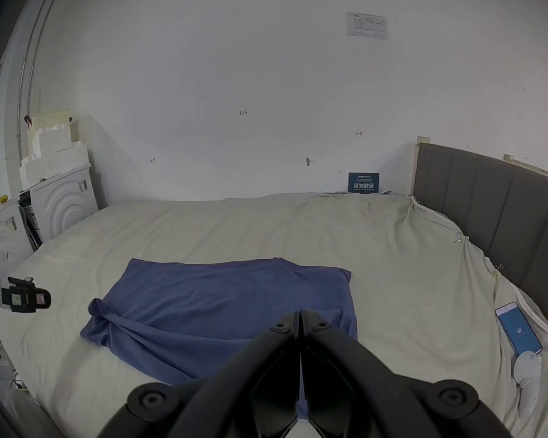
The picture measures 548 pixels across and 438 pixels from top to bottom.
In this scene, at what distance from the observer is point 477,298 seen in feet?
0.963

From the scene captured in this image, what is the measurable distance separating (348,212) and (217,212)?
572 mm

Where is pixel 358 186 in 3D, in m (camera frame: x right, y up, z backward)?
(0.464, 0.181, -1.097)

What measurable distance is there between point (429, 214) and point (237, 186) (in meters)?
0.980

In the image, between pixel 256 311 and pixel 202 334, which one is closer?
pixel 202 334

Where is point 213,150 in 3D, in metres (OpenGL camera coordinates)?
(-0.351, 0.387, -1.140)

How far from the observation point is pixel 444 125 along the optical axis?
85.5 centimetres

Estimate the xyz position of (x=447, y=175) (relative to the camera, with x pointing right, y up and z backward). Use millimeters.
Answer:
(669, 176, -622)

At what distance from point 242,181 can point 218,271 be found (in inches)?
28.95

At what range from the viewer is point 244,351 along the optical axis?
0.225ft

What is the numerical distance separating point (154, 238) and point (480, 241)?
1.142m

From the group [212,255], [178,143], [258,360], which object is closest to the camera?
[258,360]

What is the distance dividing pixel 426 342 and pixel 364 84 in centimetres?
112.4

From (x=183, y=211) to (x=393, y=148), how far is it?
1.147 m

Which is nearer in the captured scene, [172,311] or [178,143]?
[172,311]

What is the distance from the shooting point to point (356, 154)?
3.388 feet

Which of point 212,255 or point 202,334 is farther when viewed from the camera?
point 212,255

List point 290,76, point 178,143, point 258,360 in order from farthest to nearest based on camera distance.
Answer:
point 178,143 → point 290,76 → point 258,360

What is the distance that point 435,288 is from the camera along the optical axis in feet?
1.212

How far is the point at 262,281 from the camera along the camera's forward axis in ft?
1.593

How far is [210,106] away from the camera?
1.045 meters

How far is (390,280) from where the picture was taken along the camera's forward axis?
43.3 centimetres

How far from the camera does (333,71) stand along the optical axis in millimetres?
881
